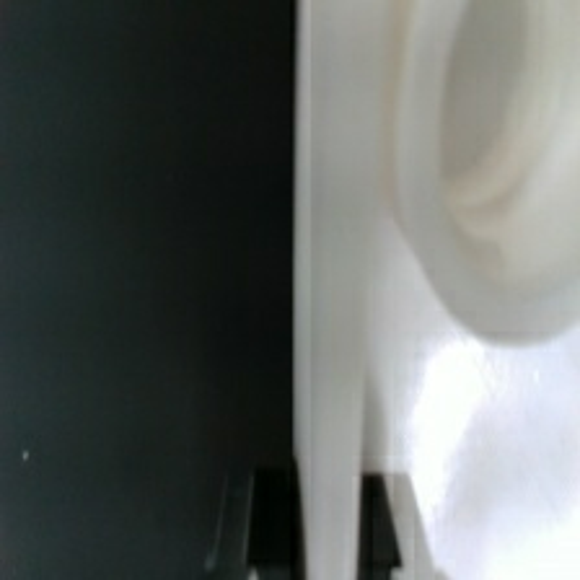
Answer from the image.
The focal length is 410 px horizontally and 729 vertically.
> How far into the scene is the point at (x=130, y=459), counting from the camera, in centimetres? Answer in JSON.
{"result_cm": 11.0}
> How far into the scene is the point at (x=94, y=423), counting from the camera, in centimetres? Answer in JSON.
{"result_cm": 10.8}
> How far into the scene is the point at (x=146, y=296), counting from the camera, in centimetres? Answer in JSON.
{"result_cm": 10.2}
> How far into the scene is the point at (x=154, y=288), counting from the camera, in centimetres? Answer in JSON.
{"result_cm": 10.2}
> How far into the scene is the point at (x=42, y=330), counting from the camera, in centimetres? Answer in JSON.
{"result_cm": 10.4}
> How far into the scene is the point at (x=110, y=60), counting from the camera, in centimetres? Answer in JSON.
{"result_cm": 9.2}
